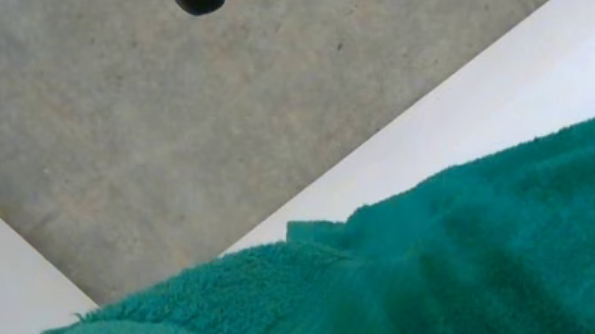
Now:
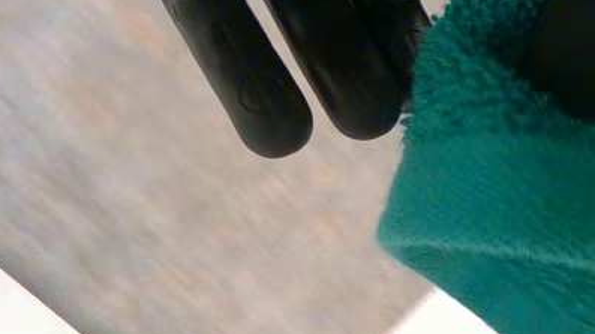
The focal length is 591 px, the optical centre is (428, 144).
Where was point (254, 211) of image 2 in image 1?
[144, 33]
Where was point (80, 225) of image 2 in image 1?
out of view
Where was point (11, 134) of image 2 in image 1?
out of view
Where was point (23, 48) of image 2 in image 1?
out of view
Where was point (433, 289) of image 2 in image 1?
[345, 155]
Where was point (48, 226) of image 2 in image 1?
out of view
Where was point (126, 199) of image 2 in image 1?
out of view
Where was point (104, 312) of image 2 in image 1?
out of view
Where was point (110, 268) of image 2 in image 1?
out of view
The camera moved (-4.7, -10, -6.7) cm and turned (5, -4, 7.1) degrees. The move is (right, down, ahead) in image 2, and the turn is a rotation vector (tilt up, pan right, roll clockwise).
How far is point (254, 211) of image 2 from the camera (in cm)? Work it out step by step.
Match in image 1: (144, 33)
Lens distortion: small
Without the rotation = (144, 33) rotated by (-5, 4, -7.1) degrees = (188, 120)
Shift in y = 120 - 211 = -91 px
Pixels from centre = 120 - 144 = -24 px
Depth = (focal length * move down - pixels from centre * move ahead) / shift = (591 * (-10) - (-24) * (-6.7)) / (-91) = (-5910 - 160.8) / (-91) = -6070.8 / (-91) = 66.7 cm
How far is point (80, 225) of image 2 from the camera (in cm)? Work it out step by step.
Match in image 1: out of view, so can't triangulate
Depth: about 60.9 cm
